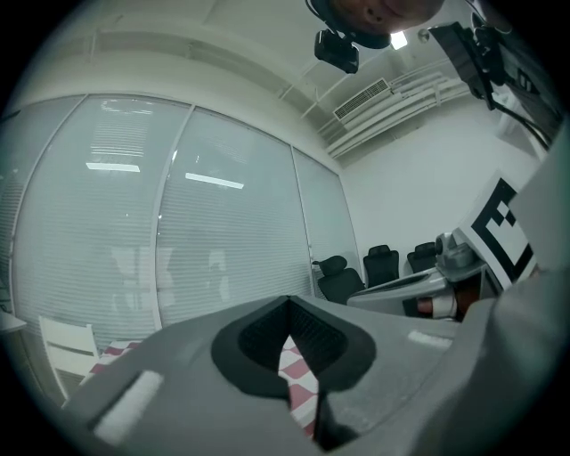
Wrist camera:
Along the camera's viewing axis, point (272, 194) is 101 centimetres out.
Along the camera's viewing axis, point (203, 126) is 75 centimetres out.
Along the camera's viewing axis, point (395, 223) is 150 centimetres out.
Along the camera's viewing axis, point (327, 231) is 136 centimetres out.
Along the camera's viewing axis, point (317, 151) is 173 centimetres out.
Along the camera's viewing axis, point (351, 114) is 136 centimetres out.
